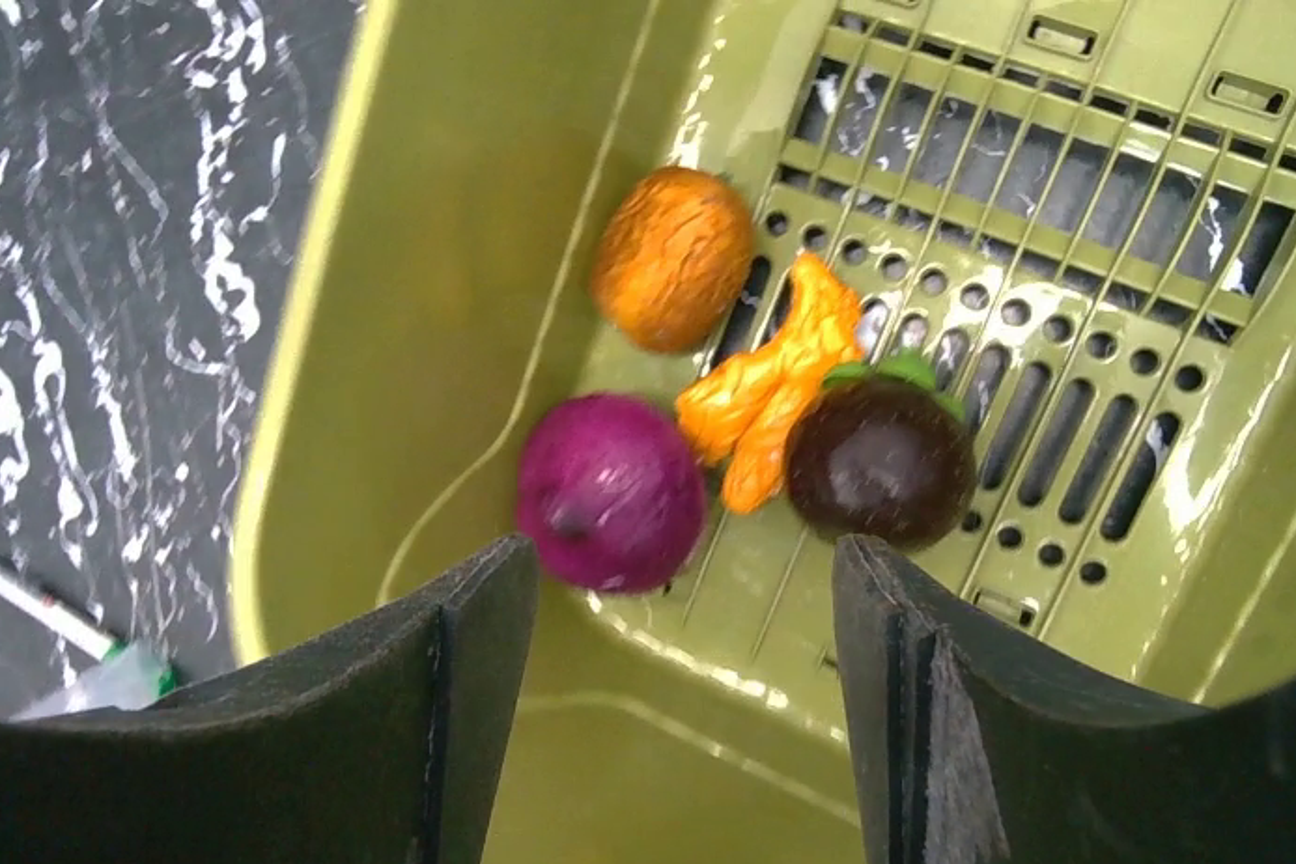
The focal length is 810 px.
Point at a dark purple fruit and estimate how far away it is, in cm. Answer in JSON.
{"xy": [876, 443], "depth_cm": 25.9}
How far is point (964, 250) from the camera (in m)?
0.303
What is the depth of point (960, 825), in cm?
7.3
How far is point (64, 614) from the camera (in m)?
0.433
